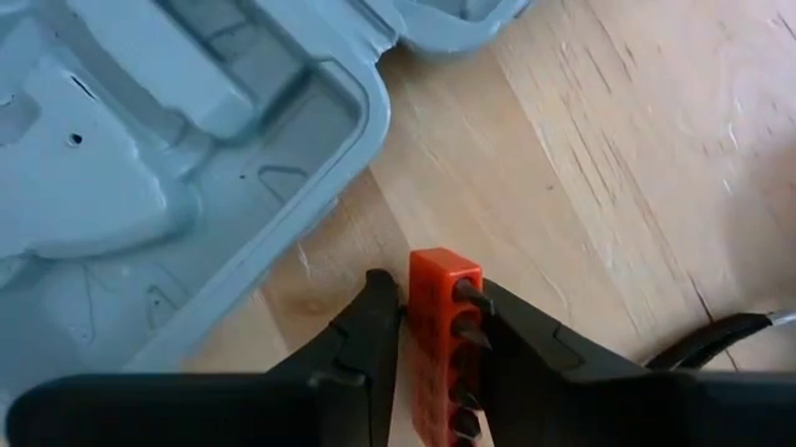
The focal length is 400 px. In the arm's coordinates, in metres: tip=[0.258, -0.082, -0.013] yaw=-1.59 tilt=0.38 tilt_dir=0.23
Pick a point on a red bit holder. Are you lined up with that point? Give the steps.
Red bit holder: pixel (449, 303)
Spot straight below the gripper: (437, 292)
Offset right in the image ~ 0.003 m
Offset up in the image ~ 0.001 m
Image right, in the arm's axes = (cos(yaw), sin(yaw)) = (cos(-1.59), sin(-1.59)) = (-0.019, -1.000)
Image up, in the arm's axes = (-sin(yaw), cos(yaw)) = (1.000, -0.019)
Move = offset right * image right + offset up * image up = 0.003 * (-0.019, -1.000) + 0.001 * (1.000, -0.019) = (0.001, -0.003) m
New position = tip + move = (0.258, -0.082) + (0.001, -0.003) = (0.259, -0.085) m
Distance to move = sqrt(0.001**2 + (-0.003)**2) = 0.003 m
Lined up (within 0.02 m)? 0.003 < 0.02, so yes
